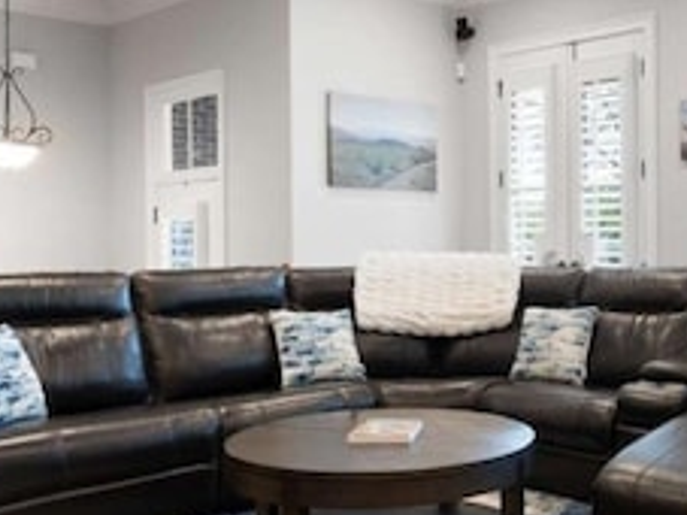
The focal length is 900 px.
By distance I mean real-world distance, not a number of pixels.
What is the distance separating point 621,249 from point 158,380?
2.89 metres

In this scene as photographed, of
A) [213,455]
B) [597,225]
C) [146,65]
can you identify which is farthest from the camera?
[146,65]

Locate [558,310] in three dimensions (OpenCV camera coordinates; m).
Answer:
(1.10, 0.27, 4.39)

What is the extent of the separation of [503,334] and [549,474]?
99 centimetres

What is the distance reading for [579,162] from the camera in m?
5.67

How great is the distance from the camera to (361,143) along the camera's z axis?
5.95 m

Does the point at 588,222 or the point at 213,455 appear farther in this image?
the point at 588,222

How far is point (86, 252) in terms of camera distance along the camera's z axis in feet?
24.8

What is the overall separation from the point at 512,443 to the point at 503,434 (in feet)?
0.42

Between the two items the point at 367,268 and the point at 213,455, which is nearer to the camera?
the point at 213,455

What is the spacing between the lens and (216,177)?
6390mm

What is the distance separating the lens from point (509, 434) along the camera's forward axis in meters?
2.89

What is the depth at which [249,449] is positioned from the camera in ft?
9.39

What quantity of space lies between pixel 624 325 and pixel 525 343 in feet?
1.64

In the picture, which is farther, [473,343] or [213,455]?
[473,343]

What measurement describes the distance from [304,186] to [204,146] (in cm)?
112

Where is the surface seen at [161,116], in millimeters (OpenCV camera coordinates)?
(-1248, -1032, 6998)

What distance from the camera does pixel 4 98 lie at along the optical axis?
716 centimetres

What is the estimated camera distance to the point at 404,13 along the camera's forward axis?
20.5 feet

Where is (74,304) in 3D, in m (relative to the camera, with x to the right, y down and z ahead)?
(-1.10, 0.20, 4.17)

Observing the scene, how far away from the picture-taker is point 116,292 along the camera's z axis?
430 cm

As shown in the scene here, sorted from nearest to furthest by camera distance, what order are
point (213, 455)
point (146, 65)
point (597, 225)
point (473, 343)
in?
point (213, 455) < point (473, 343) < point (597, 225) < point (146, 65)

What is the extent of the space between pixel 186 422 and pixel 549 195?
313 cm
